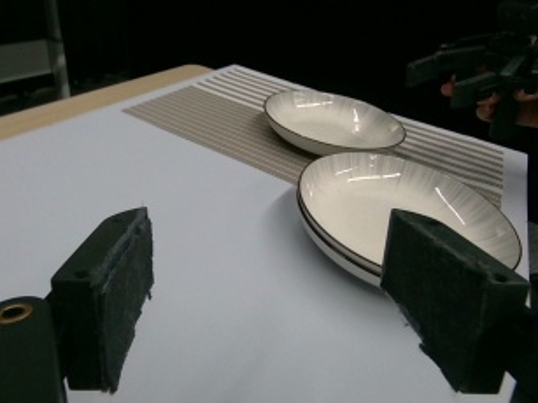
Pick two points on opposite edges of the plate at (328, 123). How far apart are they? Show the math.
Actual size ≈ 17.3 cm
Opposite edges: (265, 113), (403, 138)
Size in pixels = sqrt((403 - 265)^2 + (138 - 113)^2) = 140 px
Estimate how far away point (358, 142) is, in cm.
50.7
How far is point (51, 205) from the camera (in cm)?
32.5
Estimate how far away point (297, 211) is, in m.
0.365
